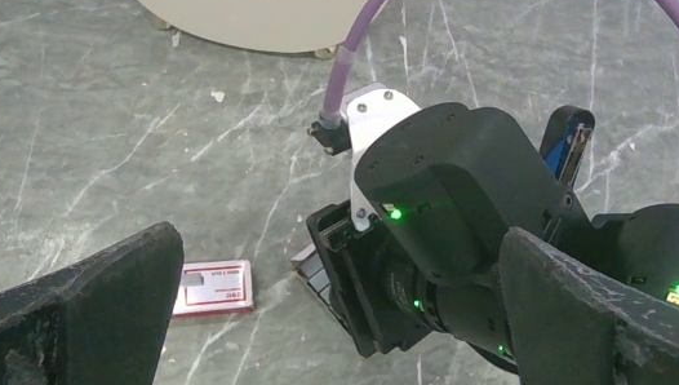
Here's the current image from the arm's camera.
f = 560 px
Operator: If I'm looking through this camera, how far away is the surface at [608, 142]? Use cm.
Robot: 58.8 cm
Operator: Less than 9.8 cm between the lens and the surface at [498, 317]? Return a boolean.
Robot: false
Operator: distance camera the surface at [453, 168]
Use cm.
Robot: 20.3 cm
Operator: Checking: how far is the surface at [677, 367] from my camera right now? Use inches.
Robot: 2.6 in
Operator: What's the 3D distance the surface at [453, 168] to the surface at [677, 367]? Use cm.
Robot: 14.0 cm
